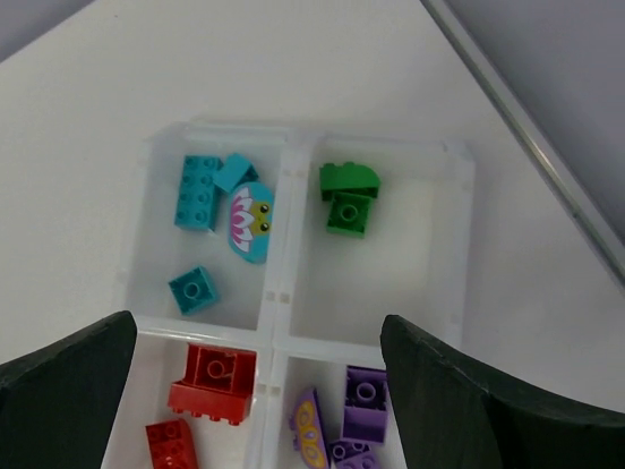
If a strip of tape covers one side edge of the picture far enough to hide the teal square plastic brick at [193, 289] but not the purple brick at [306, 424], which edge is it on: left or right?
Left.
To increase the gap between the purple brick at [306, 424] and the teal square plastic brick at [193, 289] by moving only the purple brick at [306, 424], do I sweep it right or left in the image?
Right.
